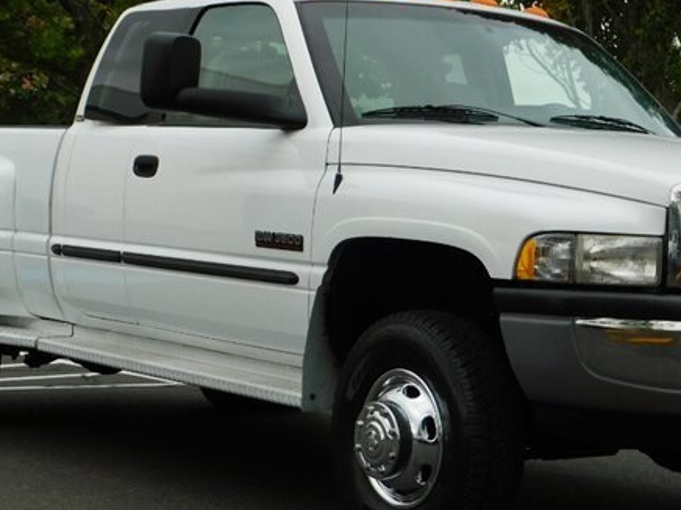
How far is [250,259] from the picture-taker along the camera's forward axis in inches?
265

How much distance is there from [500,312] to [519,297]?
0.31 ft

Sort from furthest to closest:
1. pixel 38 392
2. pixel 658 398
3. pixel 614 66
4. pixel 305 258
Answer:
pixel 38 392 > pixel 614 66 > pixel 305 258 > pixel 658 398

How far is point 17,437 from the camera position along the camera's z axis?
889 cm

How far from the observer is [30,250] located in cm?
811

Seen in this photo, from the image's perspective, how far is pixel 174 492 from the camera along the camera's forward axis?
736cm

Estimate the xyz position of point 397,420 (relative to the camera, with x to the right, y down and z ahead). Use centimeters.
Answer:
(19, 56, 597)

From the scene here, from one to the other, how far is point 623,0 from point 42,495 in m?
12.4

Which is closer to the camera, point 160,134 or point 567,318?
point 567,318

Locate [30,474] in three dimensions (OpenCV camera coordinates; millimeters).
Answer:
(-1337, 951, 7731)

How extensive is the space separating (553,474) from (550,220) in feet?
9.65

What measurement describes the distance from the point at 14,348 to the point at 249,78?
2.03m

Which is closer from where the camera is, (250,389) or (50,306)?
(250,389)

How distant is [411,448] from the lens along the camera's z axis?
19.5ft

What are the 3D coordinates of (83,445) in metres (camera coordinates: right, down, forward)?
(-1.25, 0.93, 8.69)

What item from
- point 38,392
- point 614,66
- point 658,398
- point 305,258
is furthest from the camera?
point 38,392

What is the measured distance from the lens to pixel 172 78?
21.6ft

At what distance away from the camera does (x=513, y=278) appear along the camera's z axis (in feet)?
18.4

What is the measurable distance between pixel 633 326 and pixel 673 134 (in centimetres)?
195

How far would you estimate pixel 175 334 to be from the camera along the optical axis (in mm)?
7241

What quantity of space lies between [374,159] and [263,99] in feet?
1.94

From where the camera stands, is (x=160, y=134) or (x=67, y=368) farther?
(x=67, y=368)

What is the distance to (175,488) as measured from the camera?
7442 mm
